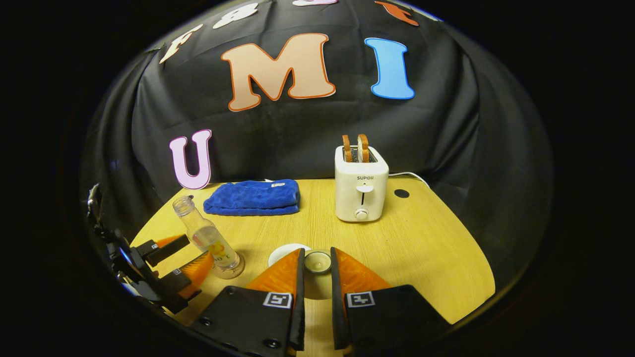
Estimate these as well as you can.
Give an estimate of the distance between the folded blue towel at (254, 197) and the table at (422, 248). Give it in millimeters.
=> 532
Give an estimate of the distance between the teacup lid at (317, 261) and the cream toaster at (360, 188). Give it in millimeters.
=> 240
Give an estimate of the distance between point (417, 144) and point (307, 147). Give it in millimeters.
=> 440
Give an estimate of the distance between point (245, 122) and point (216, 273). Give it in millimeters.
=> 585
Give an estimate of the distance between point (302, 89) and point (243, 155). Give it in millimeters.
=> 397
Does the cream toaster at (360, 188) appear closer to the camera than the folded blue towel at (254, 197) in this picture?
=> yes
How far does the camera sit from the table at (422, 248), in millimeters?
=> 288
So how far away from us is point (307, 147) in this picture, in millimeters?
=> 602
